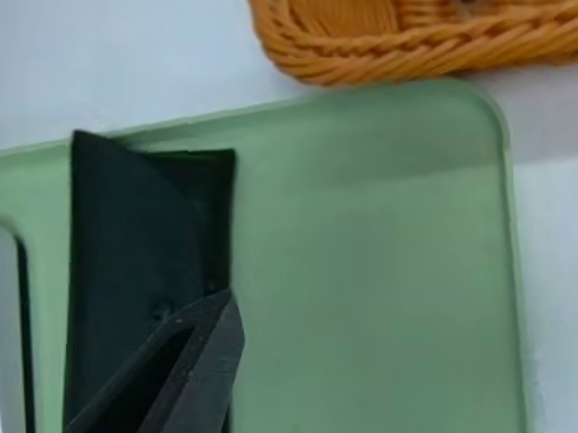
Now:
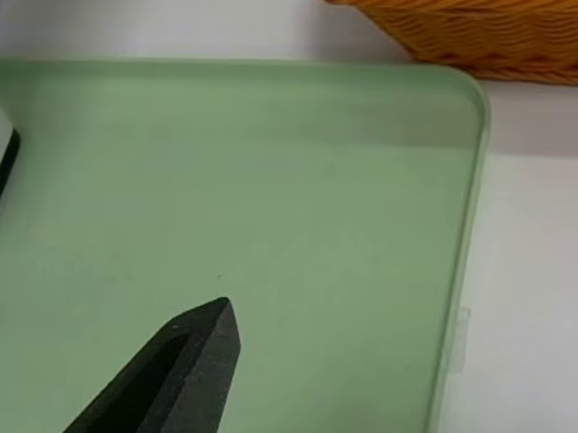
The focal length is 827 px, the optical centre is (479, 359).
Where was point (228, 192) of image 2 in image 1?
[255, 267]
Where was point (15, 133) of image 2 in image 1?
[19, 243]
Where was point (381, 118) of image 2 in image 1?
[388, 148]
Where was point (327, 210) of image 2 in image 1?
[362, 268]
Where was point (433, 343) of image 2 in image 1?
[508, 397]
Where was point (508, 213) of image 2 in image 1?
[548, 236]
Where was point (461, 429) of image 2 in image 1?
out of view
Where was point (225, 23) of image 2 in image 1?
[187, 58]
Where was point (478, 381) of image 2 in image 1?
[561, 428]
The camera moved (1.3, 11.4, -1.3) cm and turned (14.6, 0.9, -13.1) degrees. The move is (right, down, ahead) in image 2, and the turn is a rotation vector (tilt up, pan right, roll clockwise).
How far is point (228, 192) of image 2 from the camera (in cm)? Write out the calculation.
Same point in image 1: (255, 267)
Lens distortion: small
Corrected for the turn = (255, 267) rotated by (-14.6, -0.9, 13.1) degrees = (245, 427)
Disparity in y = 427 - 192 = 235 px
Pixels from centre = 427 - 359 = 68 px
Depth = (focal length · move down - pixels from centre · move ahead) / disparity = (827 · 11.4 - 68 · (-1.3)) / 235 = (9427.8 - (-88.4)) / 235 = 9516.2 / 235 = 40.5 cm
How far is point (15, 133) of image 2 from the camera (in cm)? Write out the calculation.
Same point in image 1: (19, 243)
Lens distortion: small
Corrected for the turn = (19, 243) rotated by (-14.6, -0.9, 13.1) degrees = (25, 351)
Disparity in y = 351 - 133 = 218 px
Pixels from centre = 351 - 359 = -8 px
Depth = (focal length · move down - pixels from centre · move ahead) / disparity = (827 · 11.4 - (-8) · (-1.3)) / 218 = (9427.8 - 10.4) / 218 = 9417.4 / 218 = 43.2 cm
